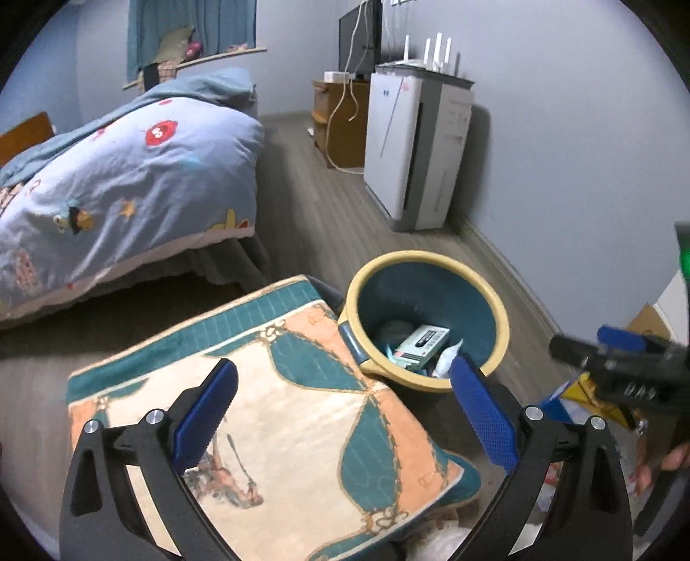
depth to the spot at pixel (215, 467): 0.235 metres.
measured depth of the spot at pixel (186, 178): 0.377 metres.
depth of the spot at pixel (446, 334): 0.509 metres.
the spot at pixel (286, 209) depth from viewpoint: 1.057 metres.
the spot at pixel (272, 155) depth (from camera): 1.561 metres.
